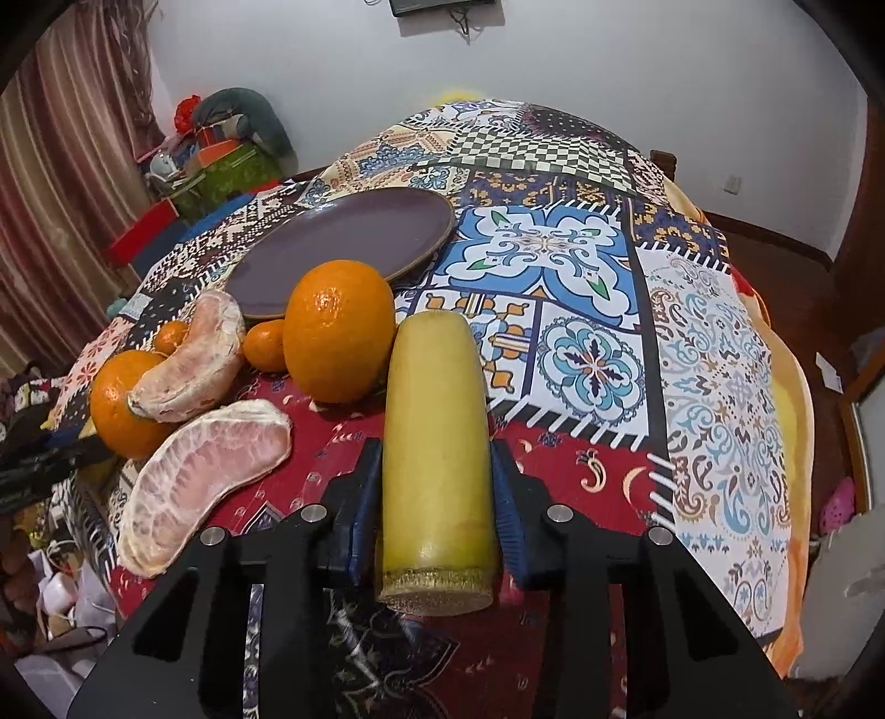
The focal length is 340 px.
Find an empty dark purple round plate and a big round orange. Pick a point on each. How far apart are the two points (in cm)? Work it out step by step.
Empty dark purple round plate: pixel (343, 244), depth ≈ 26.8 cm
Big round orange: pixel (339, 331), depth ≈ 12.5 cm
Gap across the image ≈ 9.8 cm
Depth gap = 26.8 − 12.5 = 14.3 cm
Straight-line distance = √(gap across the image² + depth gap²) = √(9.8² + 14.3²) = 17.3 cm
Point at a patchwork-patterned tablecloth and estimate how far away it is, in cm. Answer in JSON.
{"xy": [598, 310], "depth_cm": 17.8}
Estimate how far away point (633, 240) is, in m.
0.223
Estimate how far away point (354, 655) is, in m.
0.078
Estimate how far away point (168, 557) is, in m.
0.098
